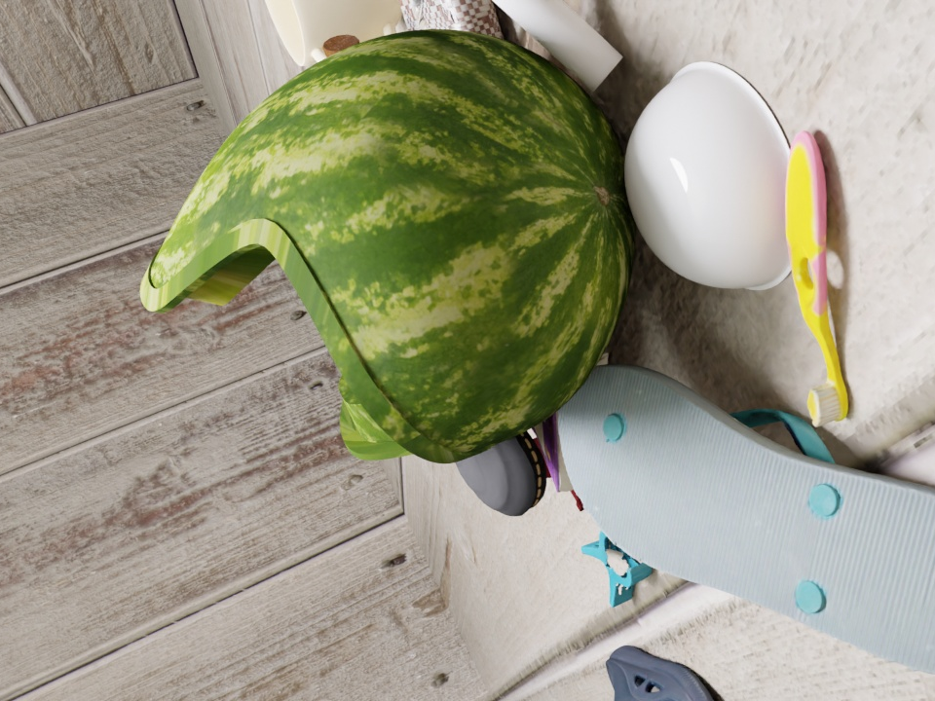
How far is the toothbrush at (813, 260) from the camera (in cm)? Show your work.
Edge pixels: (798, 133), (828, 424)
Physical size across the line of sight ≈ 12.3 cm
Apparent size = √((828 - 798)² + (424 - 133)²) = 293 px
Focal length ≈ 890 px
Distance from the camera = focal length × physical size / apparent size = 890 × 12.3 / 293 = 37.4 cm
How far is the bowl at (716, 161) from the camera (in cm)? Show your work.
Edge pixels: (706, 62), (707, 287)
Physical size across the line of sight ≈ 10.4 cm
Apparent size = √((707 - 706)² + (287 - 62)²) = 225 px
Distance from the camera = focal length × physical size / apparent size = 890 × 10.4 / 225 = 41.1 cm
